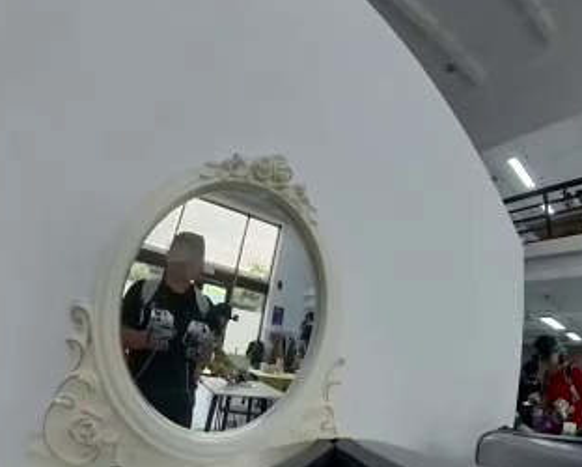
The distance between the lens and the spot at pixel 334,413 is 613 mm.
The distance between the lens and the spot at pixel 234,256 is 647 mm.
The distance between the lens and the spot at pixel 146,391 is 474 mm.
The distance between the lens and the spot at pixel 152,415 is 457 mm.
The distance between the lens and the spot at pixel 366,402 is 666 mm.
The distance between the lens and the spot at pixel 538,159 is 4104 mm.
